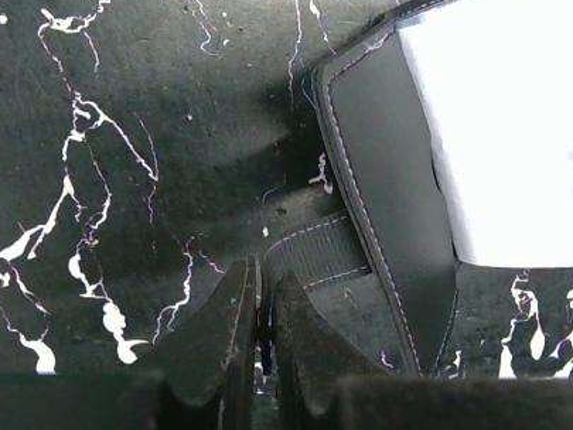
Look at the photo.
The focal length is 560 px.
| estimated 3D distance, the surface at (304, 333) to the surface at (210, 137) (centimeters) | 12.0 |
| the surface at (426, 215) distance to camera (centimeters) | 18.9 |
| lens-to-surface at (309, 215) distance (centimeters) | 21.7 |
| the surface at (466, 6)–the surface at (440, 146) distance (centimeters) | 4.8 |
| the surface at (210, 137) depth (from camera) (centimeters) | 20.3 |
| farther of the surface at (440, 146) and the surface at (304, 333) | surface at (440, 146) |
